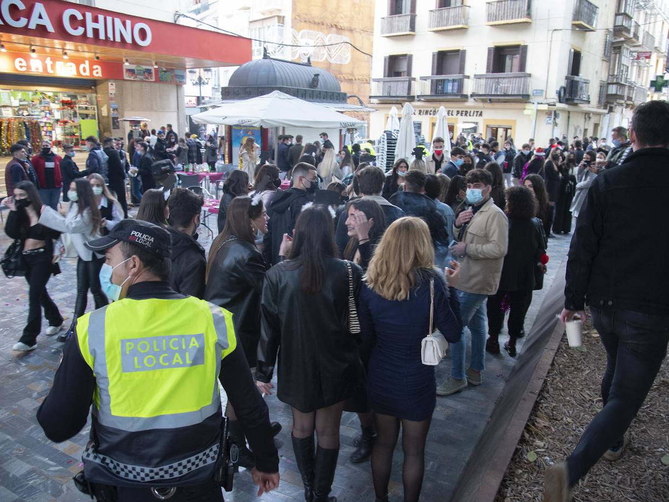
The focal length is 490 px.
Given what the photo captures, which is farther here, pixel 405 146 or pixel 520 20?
pixel 520 20

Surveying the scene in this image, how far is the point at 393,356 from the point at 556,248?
886 centimetres

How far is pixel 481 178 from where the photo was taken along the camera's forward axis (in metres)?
4.95

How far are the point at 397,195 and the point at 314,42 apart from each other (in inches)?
1453

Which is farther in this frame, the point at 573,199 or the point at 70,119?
the point at 70,119

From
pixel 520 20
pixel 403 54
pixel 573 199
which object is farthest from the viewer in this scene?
pixel 403 54

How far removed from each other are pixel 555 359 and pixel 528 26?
2728 centimetres

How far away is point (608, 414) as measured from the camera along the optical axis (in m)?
2.65

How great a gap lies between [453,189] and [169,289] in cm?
507

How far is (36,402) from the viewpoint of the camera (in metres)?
4.59

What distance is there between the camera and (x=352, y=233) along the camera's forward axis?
407 cm

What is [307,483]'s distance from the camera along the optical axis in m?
3.27

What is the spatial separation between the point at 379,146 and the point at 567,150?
826 centimetres

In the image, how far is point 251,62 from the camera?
22.2 metres

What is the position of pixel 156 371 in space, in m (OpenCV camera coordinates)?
(-0.68, 0.46, 1.87)

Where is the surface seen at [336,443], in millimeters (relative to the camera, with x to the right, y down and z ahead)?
(13, 1249, 3188)

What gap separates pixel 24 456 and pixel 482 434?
12.1ft

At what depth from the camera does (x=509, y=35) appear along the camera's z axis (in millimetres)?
27596

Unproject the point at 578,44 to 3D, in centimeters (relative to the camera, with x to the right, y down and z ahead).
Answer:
(1400, -1182, 2809)

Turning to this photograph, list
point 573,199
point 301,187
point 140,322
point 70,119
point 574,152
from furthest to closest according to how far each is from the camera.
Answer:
1. point 70,119
2. point 574,152
3. point 573,199
4. point 301,187
5. point 140,322

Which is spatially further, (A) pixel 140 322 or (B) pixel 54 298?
(B) pixel 54 298

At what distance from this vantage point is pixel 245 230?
3.61 metres

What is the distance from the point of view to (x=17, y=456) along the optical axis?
385 cm
